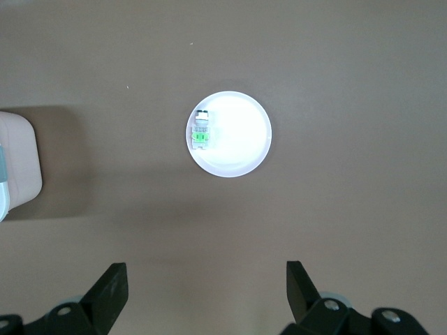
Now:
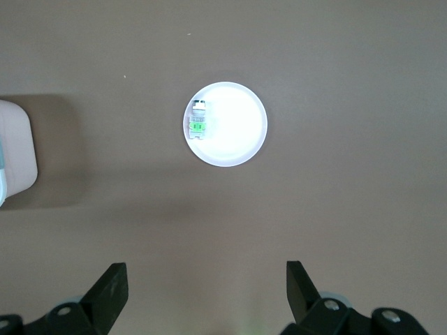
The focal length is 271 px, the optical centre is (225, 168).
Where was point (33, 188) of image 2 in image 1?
[38, 199]
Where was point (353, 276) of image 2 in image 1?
[363, 289]
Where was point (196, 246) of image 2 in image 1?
[200, 257]
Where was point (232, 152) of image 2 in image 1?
[236, 162]
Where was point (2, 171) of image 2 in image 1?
[5, 183]
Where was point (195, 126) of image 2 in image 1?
[198, 136]
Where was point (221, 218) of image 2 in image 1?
[226, 229]
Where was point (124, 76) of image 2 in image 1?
[127, 86]
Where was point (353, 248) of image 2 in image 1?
[363, 260]
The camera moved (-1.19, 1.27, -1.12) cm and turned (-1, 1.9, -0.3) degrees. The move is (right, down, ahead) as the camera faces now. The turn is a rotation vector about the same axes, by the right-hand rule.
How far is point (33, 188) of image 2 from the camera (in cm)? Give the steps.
Same point in image 1: (38, 199)
Lens distortion: small
Without the rotation = (38, 199) rotated by (1, -1.9, 0.3) degrees = (25, 194)
Disparity in x = 25 − 33 = -8 px, too small to triangulate
Depth by eye ≈ 62.2 cm
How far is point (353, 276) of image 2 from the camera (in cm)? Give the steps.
Same point in image 1: (363, 289)
Lens distortion: small
Without the rotation = (363, 289) rotated by (1, -1.9, 0.3) degrees = (350, 282)
Disparity in y = 282 − 276 = 6 px, too small to triangulate
Depth by eye ≈ 67.1 cm
